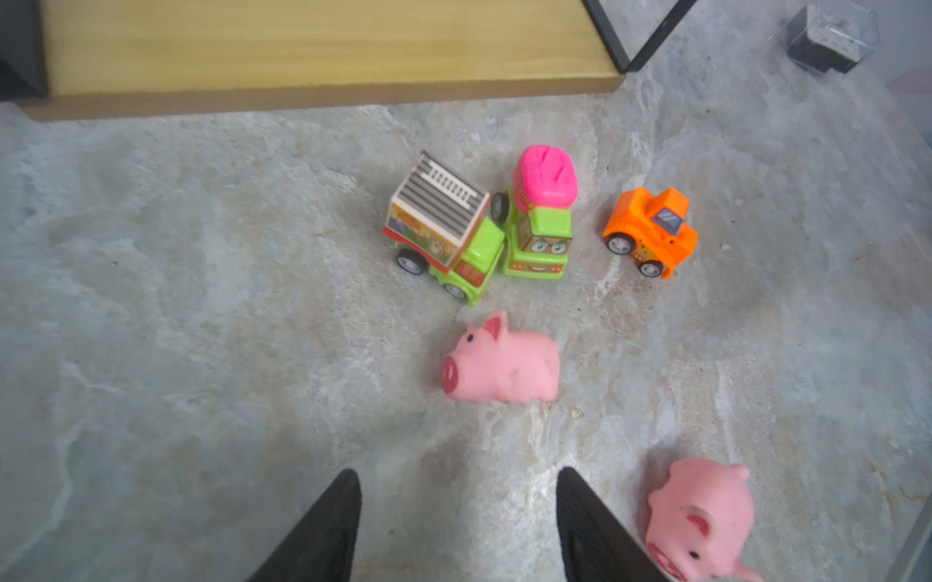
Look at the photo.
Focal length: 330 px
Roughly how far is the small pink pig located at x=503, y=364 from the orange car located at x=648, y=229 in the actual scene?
10.9cm
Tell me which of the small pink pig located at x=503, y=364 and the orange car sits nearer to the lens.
The small pink pig
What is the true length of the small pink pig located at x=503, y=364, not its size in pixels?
4.2cm
